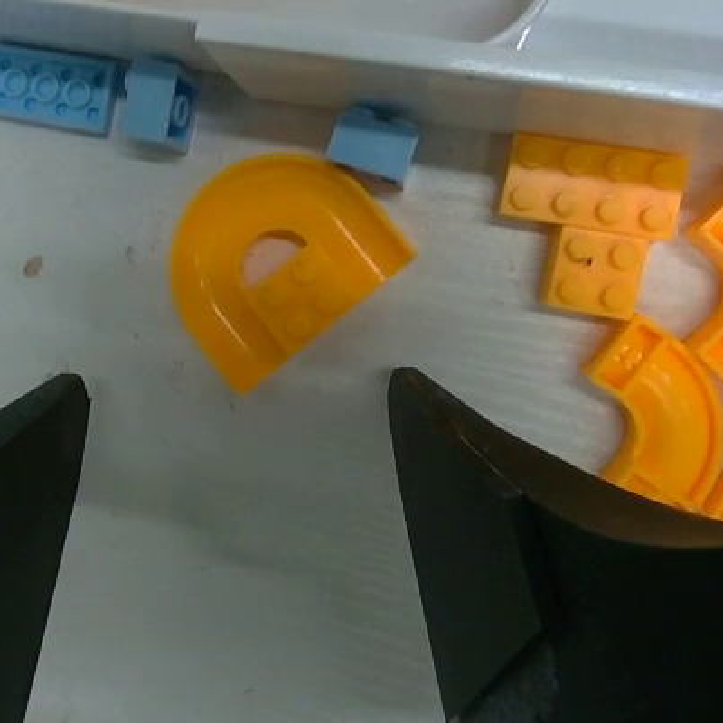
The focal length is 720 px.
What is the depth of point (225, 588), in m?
0.16
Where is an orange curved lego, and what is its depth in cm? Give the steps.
Location: (248, 326)
Edges: (185, 321), (357, 184)
Size in the image = √((357 − 185)² + (321 − 184)²) = 220 px
Actual size ≈ 4.7 cm
Depth = focal length × actual size ÷ size in the image = 720 × 4.7 ÷ 220 = 15.4 cm
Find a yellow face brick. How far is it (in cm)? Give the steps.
Location: (561, 181)
Edges: (508, 172), (679, 200)
Size in the image = √((679 − 508)² + (200 − 172)²) = 173 px
Actual size ≈ 3.1 cm
Depth = focal length × actual size ÷ size in the image = 720 × 3.1 ÷ 173 = 12.9 cm
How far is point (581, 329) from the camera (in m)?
0.14
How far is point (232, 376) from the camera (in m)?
0.15
